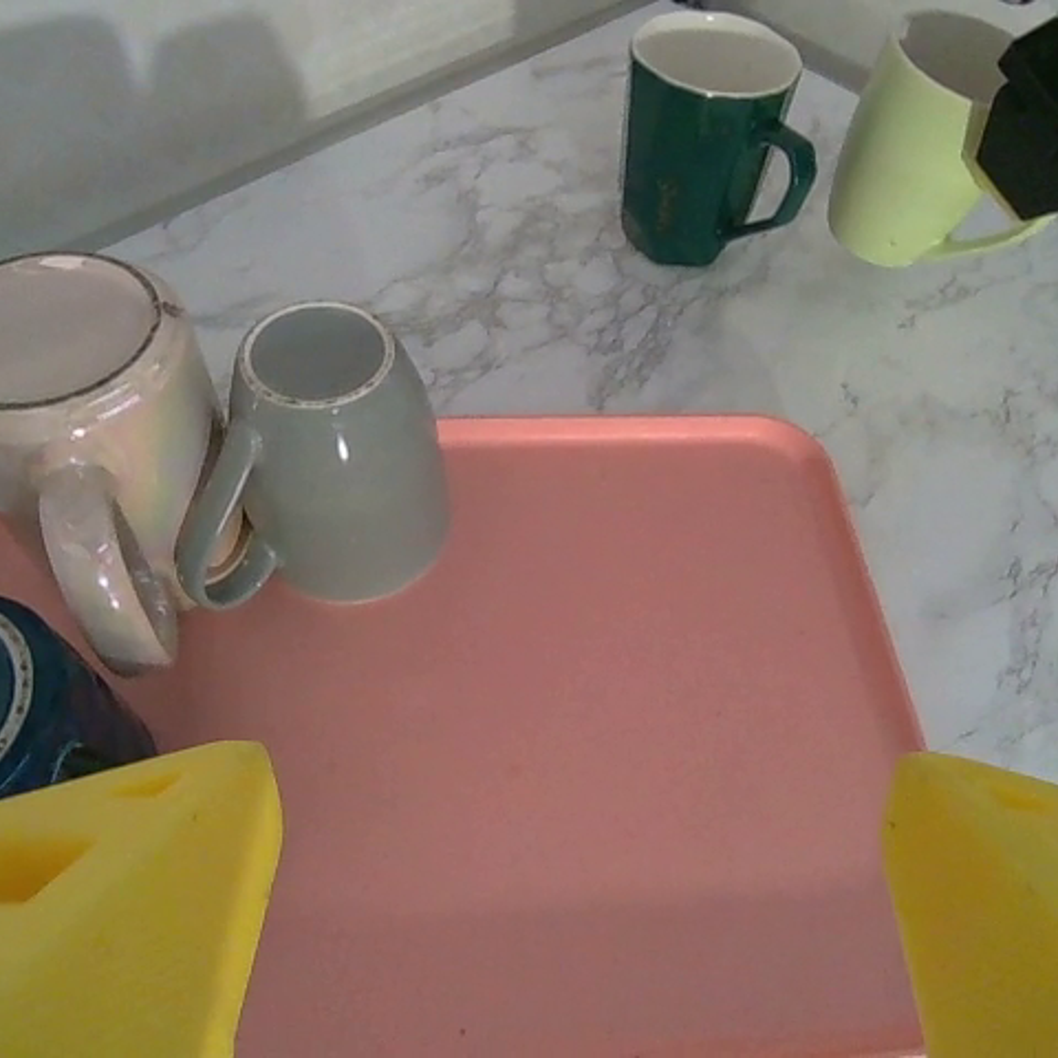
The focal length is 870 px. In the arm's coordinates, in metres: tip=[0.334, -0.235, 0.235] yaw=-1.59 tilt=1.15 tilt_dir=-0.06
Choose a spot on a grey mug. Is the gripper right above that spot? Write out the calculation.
Grey mug: pixel (329, 461)
Where the gripper would land: (526, 1027)
Offset right in the picture ≈ -0.077 m
Offset up in the picture ≈ 0.157 m
Picture right, in the arm's axes = (cos(yaw), sin(yaw)) = (cos(-1.59), sin(-1.59)) = (-0.019, -1.000)
Picture up, in the arm's axes = (-sin(yaw), cos(yaw)) = (1.000, -0.019)
Move = offset right × picture right + offset up × picture up = -0.077 × (-0.019, -1.000) + 0.157 × (1.000, -0.019) = (0.158, 0.074) m
New position = tip + move = (0.334, -0.235) + (0.158, 0.074) = (0.492, -0.161) m
Distance to move = √(0.158² + 0.074²) = 0.174 m
Lined up (within 0.02 m)? 0.174 ≥ 0.02, so no
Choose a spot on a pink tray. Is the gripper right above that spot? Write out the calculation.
Pink tray: pixel (585, 770)
Where the gripper would land: (526, 1027)
Offset right in the picture ≈ 0.017 m
Offset up in the picture ≈ 0.084 m
Picture right, in the arm's axes = (cos(yaw), sin(yaw)) = (cos(-1.59), sin(-1.59)) = (-0.019, -1.000)
Picture up, in the arm's axes = (-sin(yaw), cos(yaw)) = (1.000, -0.019)
Move = offset right × picture right + offset up × picture up = 0.017 × (-0.019, -1.000) + 0.084 × (1.000, -0.019) = (0.084, -0.019) m
New position = tip + move = (0.334, -0.235) + (0.084, -0.019) = (0.418, -0.254) m
Distance to move = √(0.084² + (-0.019)²) = 0.086 m
Lined up (within 0.02 m)? 0.086 ≥ 0.02, so no
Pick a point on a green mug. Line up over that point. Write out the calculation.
Green mug: pixel (682, 199)
Where the gripper would land: (526, 1027)
Offset right in the picture ≈ 0.062 m
Offset up in the picture ≈ 0.372 m
Picture right, in the arm's axes = (cos(yaw), sin(yaw)) = (cos(-1.59), sin(-1.59)) = (-0.019, -1.000)
Picture up, in the arm's axes = (-sin(yaw), cos(yaw)) = (1.000, -0.019)
Move = offset right × picture right + offset up × picture up = 0.062 × (-0.019, -1.000) + 0.372 × (1.000, -0.019) = (0.371, -0.069) m
New position = tip + move = (0.334, -0.235) + (0.371, -0.069) = (0.705, -0.304) m
Distance to move = √(0.371² + (-0.069)²) = 0.377 m
Lined up already (within 0.02 m)? 0.377 ≥ 0.02, so no
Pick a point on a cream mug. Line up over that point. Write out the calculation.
Cream mug: pixel (56, 375)
Where the gripper would land: (526, 1027)
Offset right in the picture ≈ -0.154 m
Offset up in the picture ≈ 0.155 m
Picture right, in the arm's axes = (cos(yaw), sin(yaw)) = (cos(-1.59), sin(-1.59)) = (-0.019, -1.000)
Picture up, in the arm's axes = (-sin(yaw), cos(yaw)) = (1.000, -0.019)
Move = offset right × picture right + offset up × picture up = -0.154 × (-0.019, -1.000) + 0.155 × (1.000, -0.019) = (0.158, 0.151) m
New position = tip + move = (0.334, -0.235) + (0.158, 0.151) = (0.492, -0.084) m
Distance to move = √(0.158² + 0.151²) = 0.219 m
Lined up already (within 0.02 m)? 0.219 ≥ 0.02, so no
